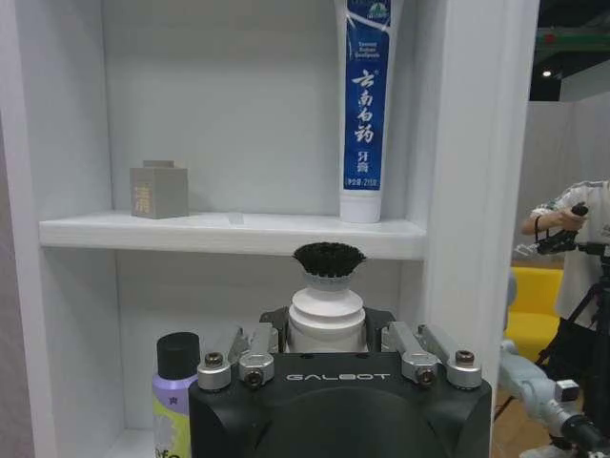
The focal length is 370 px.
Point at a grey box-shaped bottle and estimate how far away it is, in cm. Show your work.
Position in the image: (159, 185)
Edge pixels: (132, 190), (187, 188)
Span in pixels = sqrt((187 - 132)**2 + (190 - 188)**2) = 55 px
True span ~ 4.2 cm
Distance from the camera = focal length * true span / span in pixels = 370 * 4.2 / 55 = 28.3 cm
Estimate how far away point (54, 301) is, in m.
0.27
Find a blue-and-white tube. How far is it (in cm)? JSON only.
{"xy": [367, 23], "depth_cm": 26.6}
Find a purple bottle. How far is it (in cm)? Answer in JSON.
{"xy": [178, 357], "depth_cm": 29.5}
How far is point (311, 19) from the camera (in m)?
0.31
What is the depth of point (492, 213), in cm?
21.2
